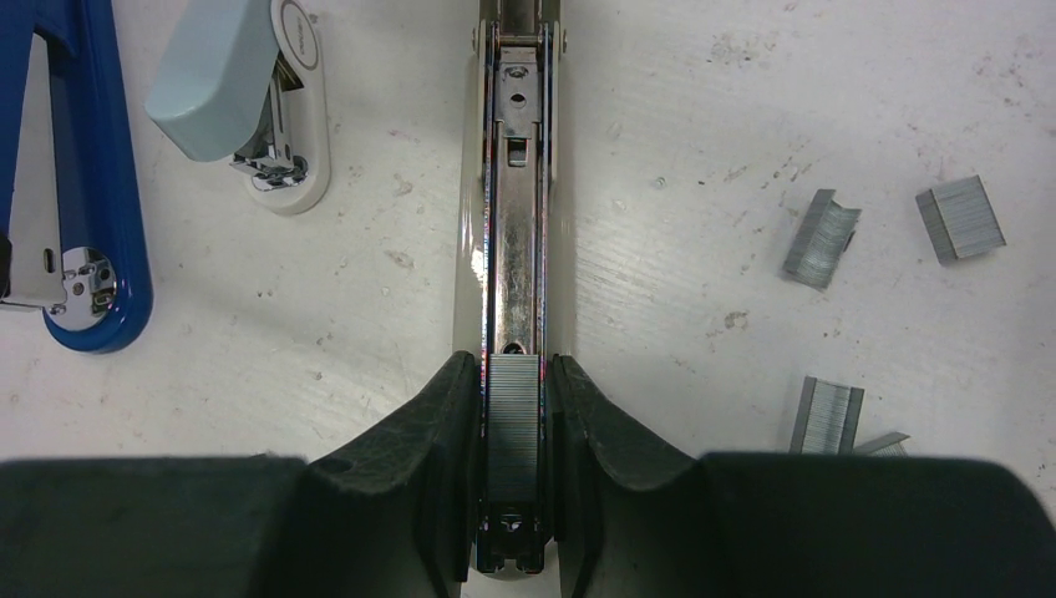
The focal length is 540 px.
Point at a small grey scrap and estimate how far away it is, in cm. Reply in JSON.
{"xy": [955, 206], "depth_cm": 14.1}
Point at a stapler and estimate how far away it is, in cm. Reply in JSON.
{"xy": [235, 102], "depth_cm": 13.7}
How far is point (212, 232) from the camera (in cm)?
18.4
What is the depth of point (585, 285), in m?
0.162
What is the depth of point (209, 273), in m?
0.183
